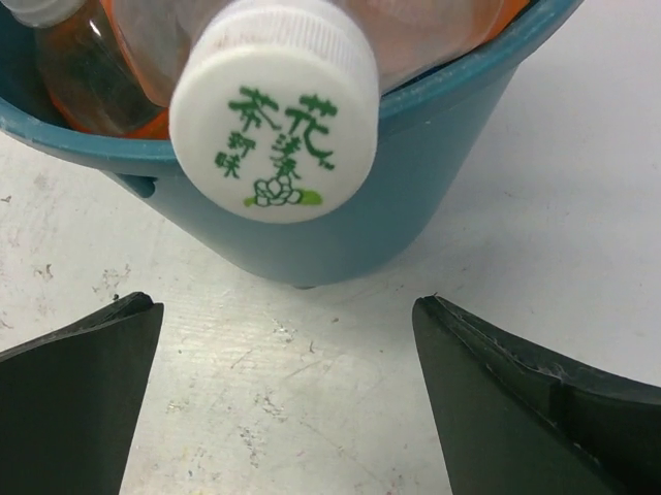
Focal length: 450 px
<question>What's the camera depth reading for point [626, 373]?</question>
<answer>338mm</answer>
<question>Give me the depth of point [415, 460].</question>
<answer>328mm</answer>
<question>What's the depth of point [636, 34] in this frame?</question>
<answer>422mm</answer>
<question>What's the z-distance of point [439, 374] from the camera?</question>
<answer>130mm</answer>
